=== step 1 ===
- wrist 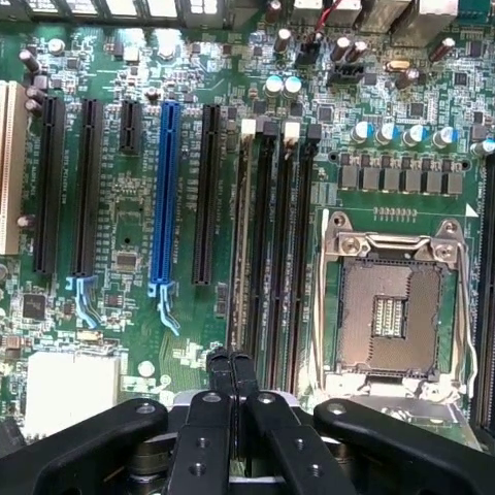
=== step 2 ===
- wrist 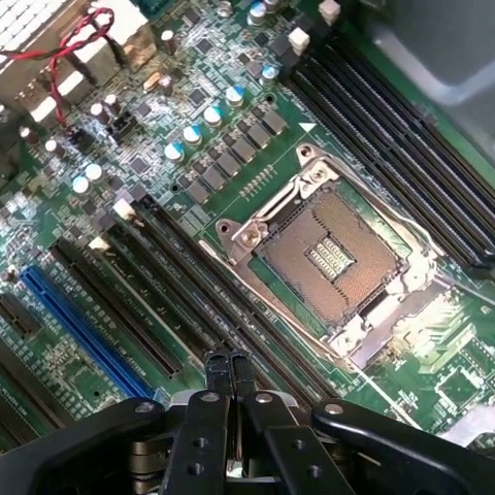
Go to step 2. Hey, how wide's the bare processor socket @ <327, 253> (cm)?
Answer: 5.9 cm.
